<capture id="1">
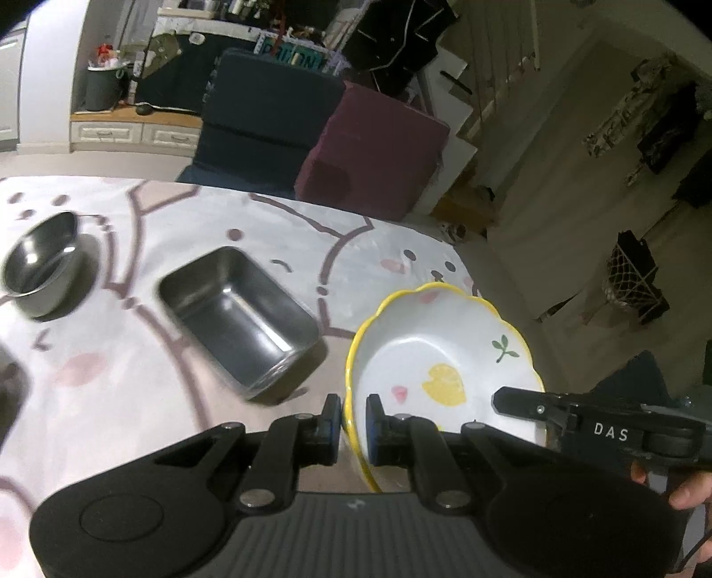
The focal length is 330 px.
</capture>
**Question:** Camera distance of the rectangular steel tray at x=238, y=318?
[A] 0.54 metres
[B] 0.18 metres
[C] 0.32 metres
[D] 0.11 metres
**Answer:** C

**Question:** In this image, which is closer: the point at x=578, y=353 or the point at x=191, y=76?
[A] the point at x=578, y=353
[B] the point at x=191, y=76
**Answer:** B

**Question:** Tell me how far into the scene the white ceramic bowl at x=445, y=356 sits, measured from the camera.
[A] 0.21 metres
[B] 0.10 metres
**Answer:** A

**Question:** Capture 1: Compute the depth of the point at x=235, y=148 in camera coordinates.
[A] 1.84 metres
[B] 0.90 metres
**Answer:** B

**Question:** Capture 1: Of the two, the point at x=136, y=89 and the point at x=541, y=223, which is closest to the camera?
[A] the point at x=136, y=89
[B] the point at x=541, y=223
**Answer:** A

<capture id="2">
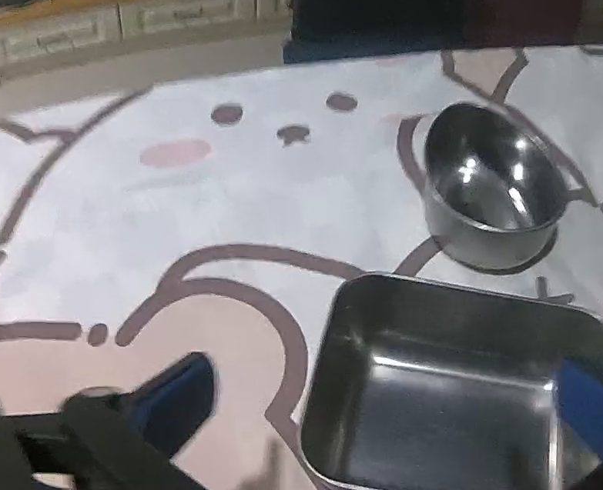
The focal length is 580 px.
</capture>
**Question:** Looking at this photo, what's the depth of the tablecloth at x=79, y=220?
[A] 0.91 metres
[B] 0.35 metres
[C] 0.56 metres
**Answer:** B

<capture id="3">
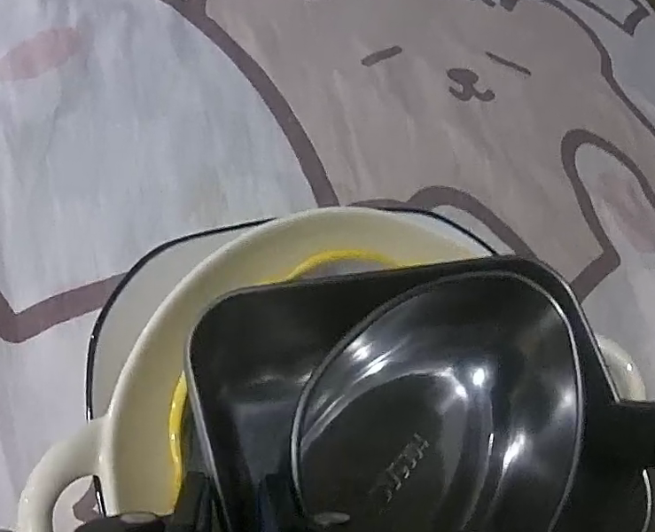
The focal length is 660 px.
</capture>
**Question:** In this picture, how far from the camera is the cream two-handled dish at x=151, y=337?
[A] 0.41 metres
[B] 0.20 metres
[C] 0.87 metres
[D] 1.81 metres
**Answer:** B

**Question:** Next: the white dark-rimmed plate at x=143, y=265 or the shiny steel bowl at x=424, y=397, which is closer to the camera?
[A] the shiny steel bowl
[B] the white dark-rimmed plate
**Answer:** A

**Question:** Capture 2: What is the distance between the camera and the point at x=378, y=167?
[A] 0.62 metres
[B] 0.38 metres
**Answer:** B

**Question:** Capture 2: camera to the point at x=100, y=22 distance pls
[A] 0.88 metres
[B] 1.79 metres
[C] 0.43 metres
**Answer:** B

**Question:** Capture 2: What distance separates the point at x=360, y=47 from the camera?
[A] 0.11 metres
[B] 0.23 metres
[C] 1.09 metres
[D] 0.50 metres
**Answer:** C

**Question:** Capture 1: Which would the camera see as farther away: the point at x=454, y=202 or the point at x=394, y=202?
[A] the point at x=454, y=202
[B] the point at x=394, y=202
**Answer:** A

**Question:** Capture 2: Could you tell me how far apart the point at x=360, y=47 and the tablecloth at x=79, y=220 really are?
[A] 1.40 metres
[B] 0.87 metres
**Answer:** B

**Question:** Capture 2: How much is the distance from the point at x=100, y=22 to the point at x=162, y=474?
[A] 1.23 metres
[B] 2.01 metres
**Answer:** B

